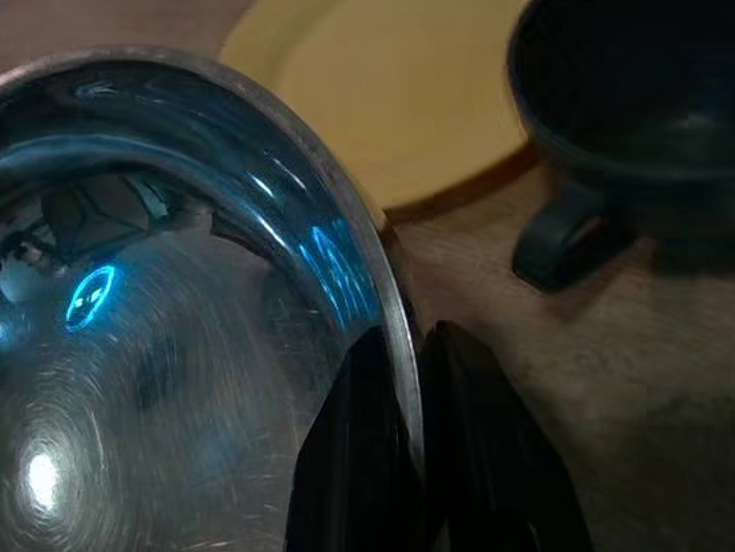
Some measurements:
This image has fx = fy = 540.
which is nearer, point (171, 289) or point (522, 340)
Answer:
That's point (171, 289).
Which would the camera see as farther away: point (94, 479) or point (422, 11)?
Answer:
Point (422, 11) is further.
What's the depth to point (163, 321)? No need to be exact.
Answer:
Depth: 14 cm.
